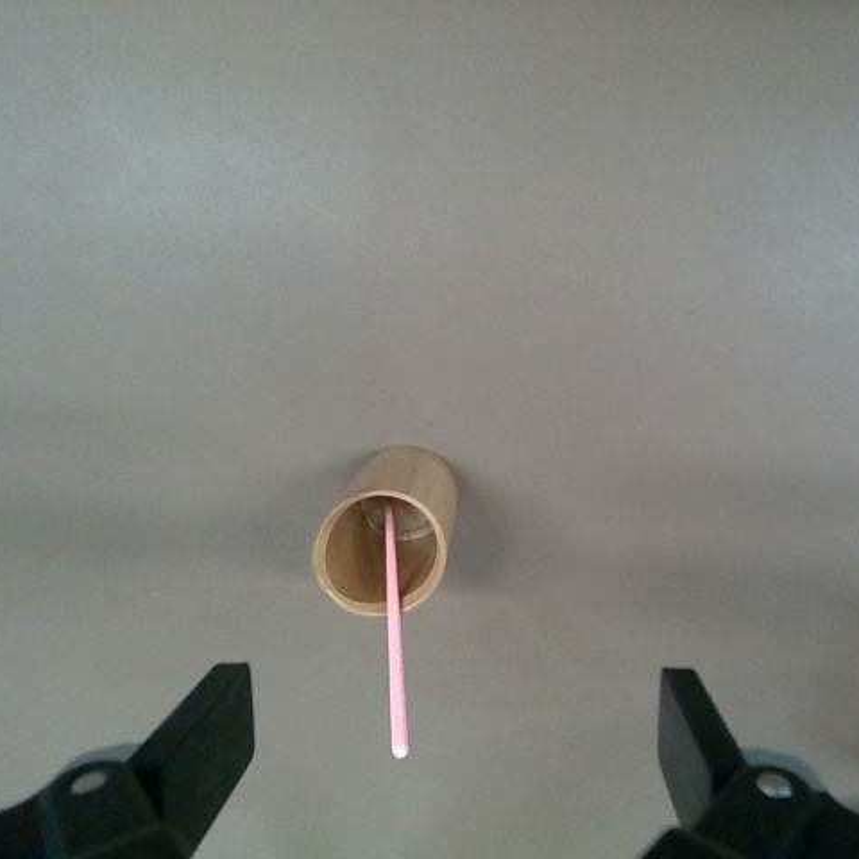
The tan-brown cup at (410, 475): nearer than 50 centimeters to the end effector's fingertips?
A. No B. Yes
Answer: B
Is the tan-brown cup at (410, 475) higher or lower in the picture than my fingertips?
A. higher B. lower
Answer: A
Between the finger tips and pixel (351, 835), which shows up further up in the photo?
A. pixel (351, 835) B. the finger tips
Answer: B
